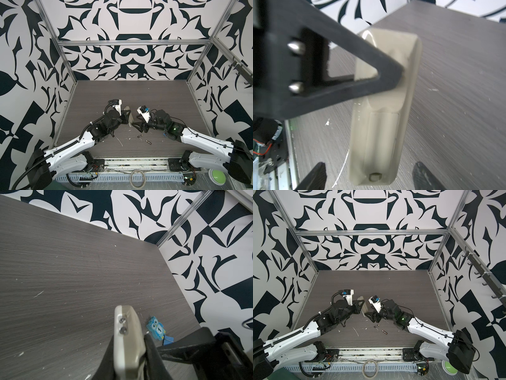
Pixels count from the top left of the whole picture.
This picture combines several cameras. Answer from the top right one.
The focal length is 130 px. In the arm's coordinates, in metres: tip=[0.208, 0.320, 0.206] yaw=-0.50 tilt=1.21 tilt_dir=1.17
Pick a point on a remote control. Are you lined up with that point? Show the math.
Remote control: pixel (384, 115)
Going straight down, the gripper lands at: (371, 171)
Offset right in the picture ~ 0.018 m
Offset up in the picture ~ 0.022 m
Picture right, in the arm's axes = (cos(yaw), sin(yaw)) = (cos(-0.50), sin(-0.50)) = (0.878, -0.479)
Picture up, in the arm's axes = (-sin(yaw), cos(yaw)) = (0.479, 0.878)
Move = offset right * picture right + offset up * picture up = 0.018 * (0.878, -0.479) + 0.022 * (0.479, 0.878) = (0.026, 0.011) m
Goal = tip + move = (0.208, 0.320) + (0.026, 0.011) = (0.234, 0.331) m
Distance to move = sqrt(0.026**2 + 0.011**2) = 0.028 m
Lined up (within 0.02 m)? 0.028 >= 0.02, so no
